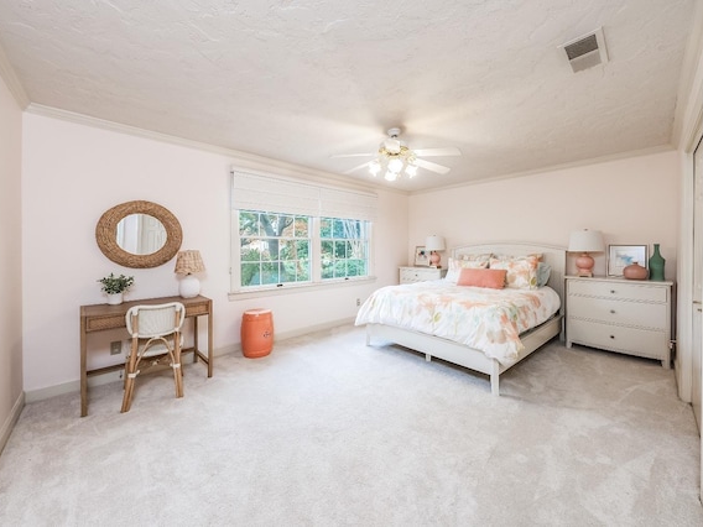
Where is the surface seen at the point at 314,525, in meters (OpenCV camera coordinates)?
(-0.16, 1.19, 1.40)

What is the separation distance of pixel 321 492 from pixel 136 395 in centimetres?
199

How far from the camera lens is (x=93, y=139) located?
9.16 feet

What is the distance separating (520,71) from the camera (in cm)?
193

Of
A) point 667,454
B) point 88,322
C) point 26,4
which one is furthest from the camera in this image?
point 88,322

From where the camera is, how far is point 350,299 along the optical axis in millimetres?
5009

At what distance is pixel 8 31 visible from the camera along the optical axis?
1.66 m

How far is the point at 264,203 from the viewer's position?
387cm

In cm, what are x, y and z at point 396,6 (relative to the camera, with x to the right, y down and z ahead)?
(21, -121, 143)

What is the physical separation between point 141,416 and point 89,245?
1.60 m

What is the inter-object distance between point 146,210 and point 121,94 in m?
1.07

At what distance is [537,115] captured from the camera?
258 centimetres

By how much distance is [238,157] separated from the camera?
368cm

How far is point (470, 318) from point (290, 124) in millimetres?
2430

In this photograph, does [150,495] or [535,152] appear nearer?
[150,495]

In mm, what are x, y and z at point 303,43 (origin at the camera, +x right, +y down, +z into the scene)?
(-264, -1224, 1706)

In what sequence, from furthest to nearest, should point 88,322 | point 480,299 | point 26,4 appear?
point 480,299 > point 88,322 > point 26,4

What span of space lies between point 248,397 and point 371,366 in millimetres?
1245

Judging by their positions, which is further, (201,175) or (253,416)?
(201,175)

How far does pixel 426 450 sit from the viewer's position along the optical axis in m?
1.89

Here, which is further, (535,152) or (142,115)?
(535,152)

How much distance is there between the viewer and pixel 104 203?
2856 millimetres

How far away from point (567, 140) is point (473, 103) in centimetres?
154
